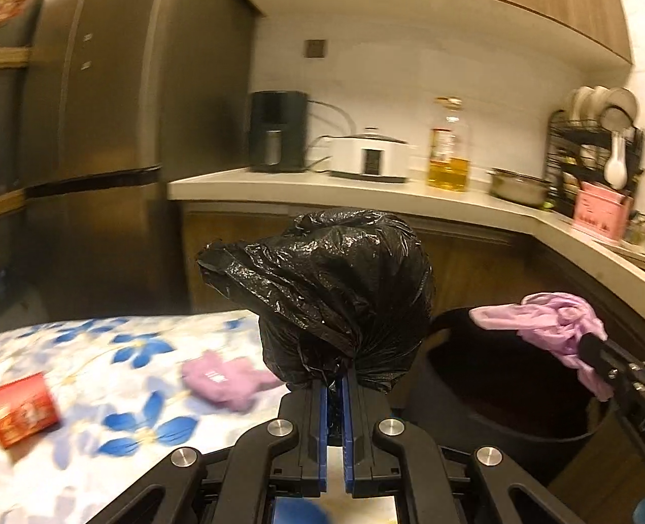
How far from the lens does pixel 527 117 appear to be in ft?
3.460

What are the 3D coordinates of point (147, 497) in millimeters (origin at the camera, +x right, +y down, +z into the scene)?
(-38, 48, 44)

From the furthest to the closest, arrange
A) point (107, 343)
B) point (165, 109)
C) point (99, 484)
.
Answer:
point (165, 109) → point (107, 343) → point (99, 484)

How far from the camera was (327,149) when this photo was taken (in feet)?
3.870

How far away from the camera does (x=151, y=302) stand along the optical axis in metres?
0.801

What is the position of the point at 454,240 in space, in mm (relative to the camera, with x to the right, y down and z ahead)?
(338, -59, 753)

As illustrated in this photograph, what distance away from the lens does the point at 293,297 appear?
0.107m

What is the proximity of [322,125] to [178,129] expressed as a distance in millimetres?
624

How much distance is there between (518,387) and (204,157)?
41.29 inches

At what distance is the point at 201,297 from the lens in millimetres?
922

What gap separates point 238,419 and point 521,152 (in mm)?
1426

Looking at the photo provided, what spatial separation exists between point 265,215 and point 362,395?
0.754 meters

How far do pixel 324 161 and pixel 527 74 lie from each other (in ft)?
3.346

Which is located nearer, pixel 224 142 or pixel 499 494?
pixel 499 494

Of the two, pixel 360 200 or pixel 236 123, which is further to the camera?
pixel 236 123

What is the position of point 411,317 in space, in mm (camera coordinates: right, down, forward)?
(33, 20, 112)

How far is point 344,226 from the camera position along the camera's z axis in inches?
4.57

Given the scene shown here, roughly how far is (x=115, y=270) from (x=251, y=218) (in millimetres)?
444

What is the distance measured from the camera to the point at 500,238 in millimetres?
729

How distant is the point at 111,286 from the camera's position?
0.802m

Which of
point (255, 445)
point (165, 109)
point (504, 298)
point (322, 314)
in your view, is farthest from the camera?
point (504, 298)

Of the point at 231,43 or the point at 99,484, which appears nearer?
the point at 99,484

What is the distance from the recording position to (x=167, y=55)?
0.634 meters
